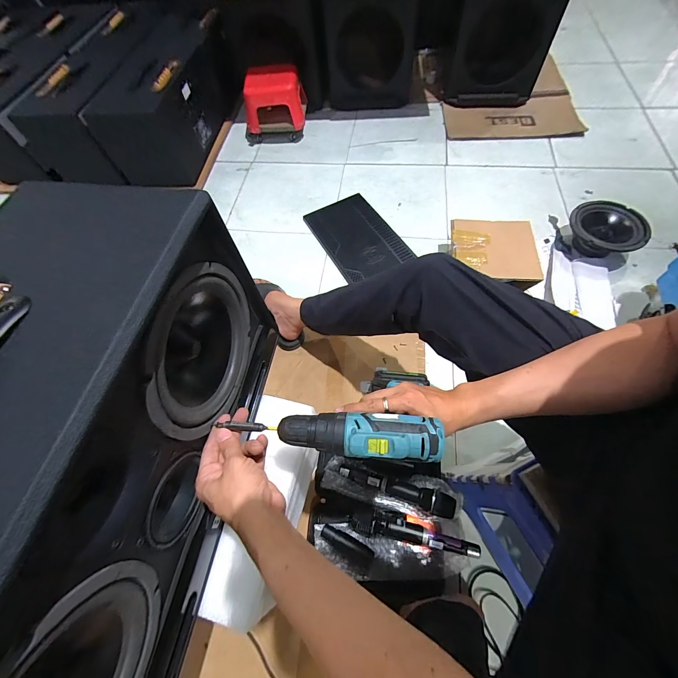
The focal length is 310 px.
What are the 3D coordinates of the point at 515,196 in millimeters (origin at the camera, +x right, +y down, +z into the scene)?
(672, -541, 1186)

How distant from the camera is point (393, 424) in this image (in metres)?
0.361

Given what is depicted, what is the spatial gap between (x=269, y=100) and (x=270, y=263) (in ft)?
2.303

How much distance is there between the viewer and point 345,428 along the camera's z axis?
0.366m

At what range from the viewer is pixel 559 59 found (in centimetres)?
159.8

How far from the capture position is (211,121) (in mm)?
1340

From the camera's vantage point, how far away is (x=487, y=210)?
3.816 feet

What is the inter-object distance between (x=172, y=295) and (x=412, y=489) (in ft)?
1.970

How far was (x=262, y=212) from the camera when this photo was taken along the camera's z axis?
3.875ft

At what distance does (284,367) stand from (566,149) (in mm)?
1442

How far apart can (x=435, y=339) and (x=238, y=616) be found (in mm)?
467

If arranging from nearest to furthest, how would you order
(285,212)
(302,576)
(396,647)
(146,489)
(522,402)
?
(396,647), (302,576), (146,489), (522,402), (285,212)

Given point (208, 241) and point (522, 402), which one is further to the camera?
point (522, 402)

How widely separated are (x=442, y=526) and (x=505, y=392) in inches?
16.78

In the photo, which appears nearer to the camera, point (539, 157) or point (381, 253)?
point (381, 253)

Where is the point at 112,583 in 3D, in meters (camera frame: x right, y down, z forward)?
(-0.198, 0.213, 0.272)

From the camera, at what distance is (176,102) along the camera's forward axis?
3.943 feet

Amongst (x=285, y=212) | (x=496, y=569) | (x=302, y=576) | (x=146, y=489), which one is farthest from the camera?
(x=285, y=212)

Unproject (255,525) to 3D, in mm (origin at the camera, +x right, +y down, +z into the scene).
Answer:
(-80, 179, 300)

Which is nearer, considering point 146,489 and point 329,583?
point 329,583

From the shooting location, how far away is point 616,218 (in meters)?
0.982

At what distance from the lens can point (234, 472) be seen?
0.328 metres

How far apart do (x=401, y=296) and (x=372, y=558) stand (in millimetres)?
521
